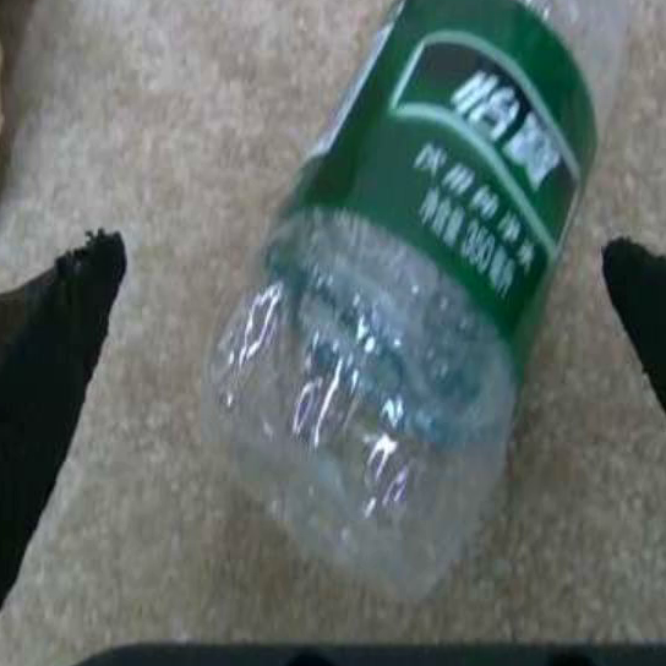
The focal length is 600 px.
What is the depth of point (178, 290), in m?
0.20
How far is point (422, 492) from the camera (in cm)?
11.5
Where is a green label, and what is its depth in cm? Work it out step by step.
Location: (459, 147)
Endpoints: (422, 250), (547, 28)
Size in pixels = √((547 - 422)² + (250 - 28)²) = 255 px
Physical size ≈ 5.0 cm
Distance = focal length × physical size / size in pixels = 600 × 5.0 / 255 = 11.8 cm
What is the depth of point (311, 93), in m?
0.21
